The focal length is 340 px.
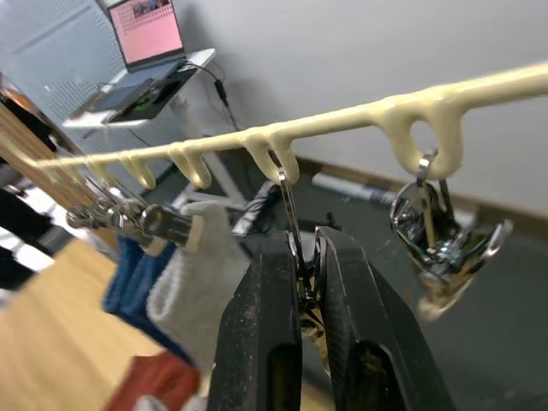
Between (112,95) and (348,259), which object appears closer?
(348,259)

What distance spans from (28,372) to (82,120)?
868mm

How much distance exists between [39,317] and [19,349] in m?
0.048

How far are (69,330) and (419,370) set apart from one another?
1.728 ft

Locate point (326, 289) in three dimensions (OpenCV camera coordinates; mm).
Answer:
(13, 21, 82)

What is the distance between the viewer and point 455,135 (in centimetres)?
7.9

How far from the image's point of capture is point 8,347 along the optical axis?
47.8cm

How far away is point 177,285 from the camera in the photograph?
16.3 cm

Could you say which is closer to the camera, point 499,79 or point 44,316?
point 499,79

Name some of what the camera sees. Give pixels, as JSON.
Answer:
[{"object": "free clip", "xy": [441, 236]}, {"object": "metal clip", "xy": [291, 205]}]

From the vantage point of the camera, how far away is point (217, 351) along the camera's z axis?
6.3cm

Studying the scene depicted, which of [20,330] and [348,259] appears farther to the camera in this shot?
[20,330]

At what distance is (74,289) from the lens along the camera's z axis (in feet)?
1.678

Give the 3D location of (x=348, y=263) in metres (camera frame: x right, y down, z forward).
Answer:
(0.017, 0.014, 0.077)

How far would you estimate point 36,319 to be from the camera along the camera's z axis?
49.8 cm

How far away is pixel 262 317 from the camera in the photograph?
0.205 feet

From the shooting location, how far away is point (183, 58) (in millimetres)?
1136
